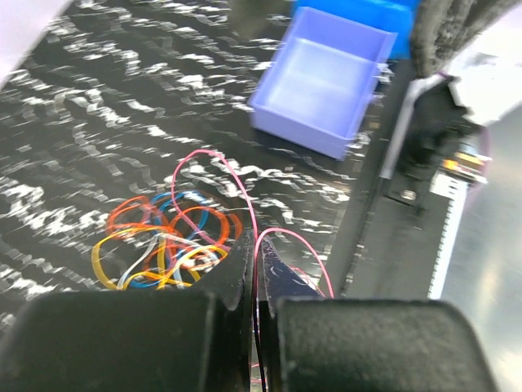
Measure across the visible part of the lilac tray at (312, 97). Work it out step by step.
Physical span ≈ 23.6 cm
Opposite edges: (293, 141), (343, 18)
Apparent span = √((343 − 293)² + (141 − 18)²) = 133 px
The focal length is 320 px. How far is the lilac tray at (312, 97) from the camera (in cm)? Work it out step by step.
Distance from the camera = focal length × physical span ÷ apparent span = 320 × 23.6 ÷ 133 = 56.8 cm
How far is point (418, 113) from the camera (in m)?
0.456
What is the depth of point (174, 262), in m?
0.498
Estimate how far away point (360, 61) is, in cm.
60.4
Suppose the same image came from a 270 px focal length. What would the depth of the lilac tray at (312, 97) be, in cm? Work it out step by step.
Distance from the camera = focal length × physical span ÷ apparent span = 270 × 23.6 ÷ 133 = 47.9 cm
